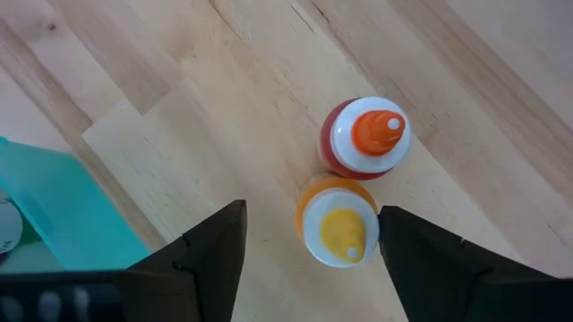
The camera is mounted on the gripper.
Input: For a loop over y counting down from height-1 in top-left-origin pixel coordinates, which is reached first, the orange-capped bottle @ column 365, row 137 or the yellow-capped bottle @ column 337, row 229? Answer in JSON.
Output: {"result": "the yellow-capped bottle"}
Input: If you convert top-origin pixel y to y-up coordinates using y' = height - y, which has the smaller y', the yellow-capped bottle @ column 337, row 229 or the orange-capped bottle @ column 365, row 137? Answer in JSON.
Output: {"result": "the yellow-capped bottle"}
